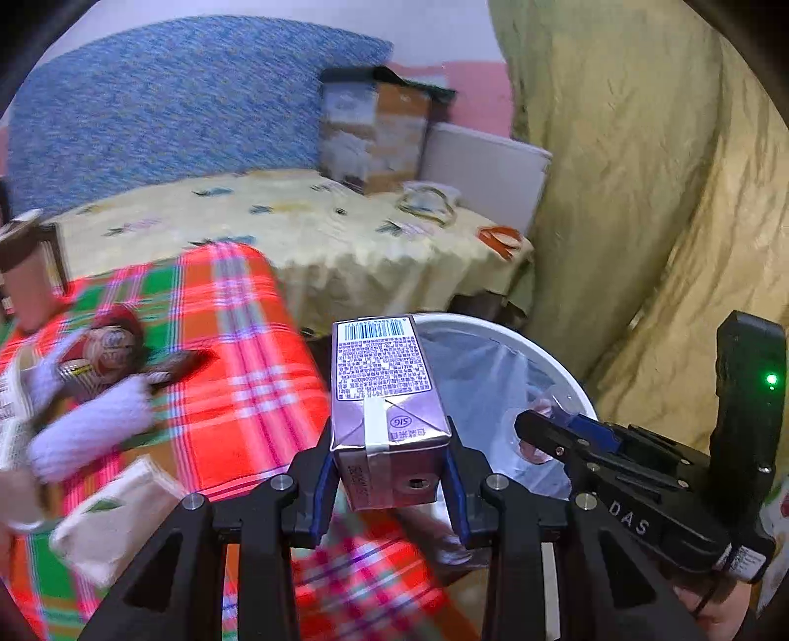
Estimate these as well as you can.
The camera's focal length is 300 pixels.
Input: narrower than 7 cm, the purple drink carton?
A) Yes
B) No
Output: A
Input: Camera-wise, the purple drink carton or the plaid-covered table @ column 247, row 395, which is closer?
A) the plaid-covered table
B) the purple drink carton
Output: B
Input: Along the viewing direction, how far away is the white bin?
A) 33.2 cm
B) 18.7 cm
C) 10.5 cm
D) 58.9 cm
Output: A
